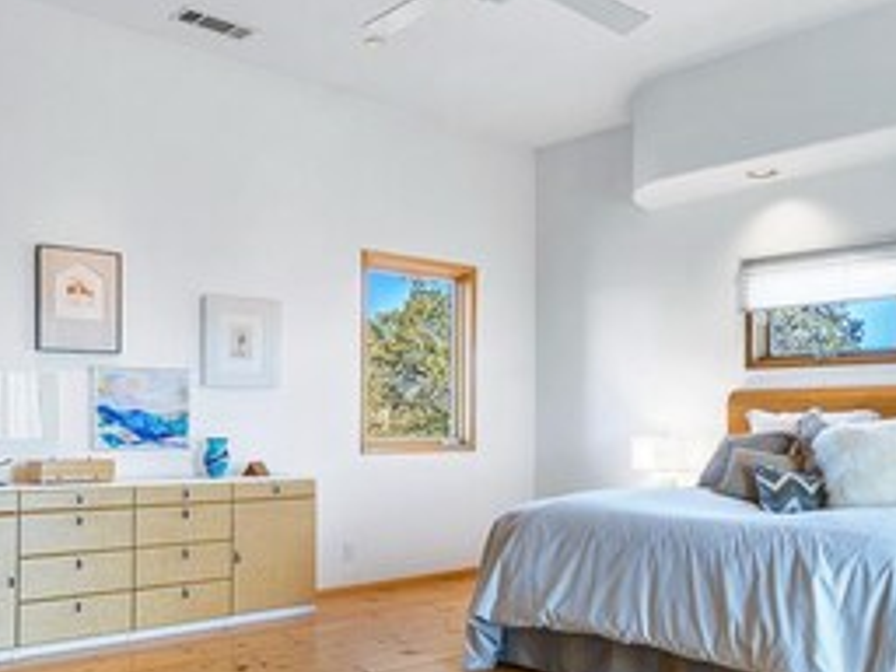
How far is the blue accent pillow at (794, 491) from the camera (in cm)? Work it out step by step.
Endpoints: (753, 491), (825, 491)
True size ≈ 29.6 cm
Size in the image = 825 - 753 = 72 px
Focal length ≈ 930 px
Depth = focal length · true size / size in the image = 930 · 29.6 / 72 = 382.3 cm
